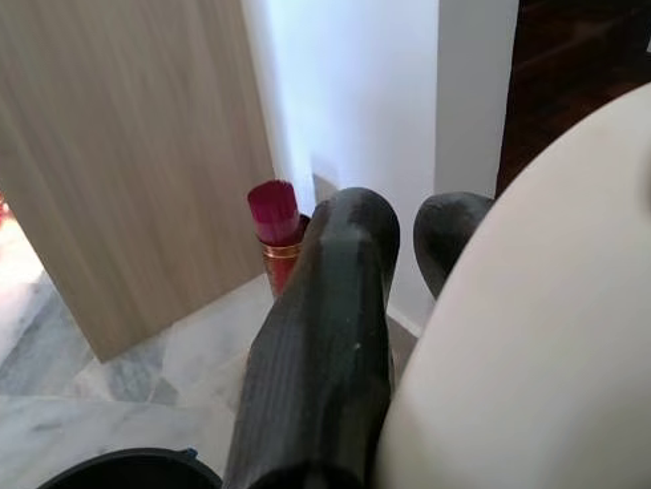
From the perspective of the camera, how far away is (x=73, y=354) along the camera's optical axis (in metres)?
1.152

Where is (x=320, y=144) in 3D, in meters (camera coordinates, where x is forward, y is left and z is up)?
(0.915, 0.007, 0.172)

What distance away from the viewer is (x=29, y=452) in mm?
983

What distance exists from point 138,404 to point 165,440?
0.343 feet

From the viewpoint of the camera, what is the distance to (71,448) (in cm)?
97.8

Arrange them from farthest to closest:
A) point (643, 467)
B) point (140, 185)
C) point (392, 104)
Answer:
1. point (140, 185)
2. point (392, 104)
3. point (643, 467)

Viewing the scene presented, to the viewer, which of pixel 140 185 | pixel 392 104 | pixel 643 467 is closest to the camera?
pixel 643 467

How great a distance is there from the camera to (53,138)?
86.2 centimetres

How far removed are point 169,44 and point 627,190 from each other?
3.033 feet

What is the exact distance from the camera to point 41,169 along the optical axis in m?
0.873

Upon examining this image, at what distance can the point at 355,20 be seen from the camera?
0.693 metres

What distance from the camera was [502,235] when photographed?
3.27 inches

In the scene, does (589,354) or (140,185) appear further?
(140,185)

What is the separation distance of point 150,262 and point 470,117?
69.0 cm

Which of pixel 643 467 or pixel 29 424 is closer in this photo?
pixel 643 467

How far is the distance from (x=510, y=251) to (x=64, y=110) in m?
0.909

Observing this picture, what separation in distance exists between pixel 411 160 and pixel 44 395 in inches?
33.40

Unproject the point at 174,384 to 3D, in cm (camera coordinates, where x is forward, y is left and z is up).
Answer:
(107.0, 29.2, -27.3)

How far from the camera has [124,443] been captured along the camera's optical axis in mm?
978

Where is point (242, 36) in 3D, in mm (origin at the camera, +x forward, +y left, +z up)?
(946, 146, 369)

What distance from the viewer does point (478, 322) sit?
81mm

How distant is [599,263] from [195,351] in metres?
1.123

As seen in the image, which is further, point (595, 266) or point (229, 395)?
point (229, 395)
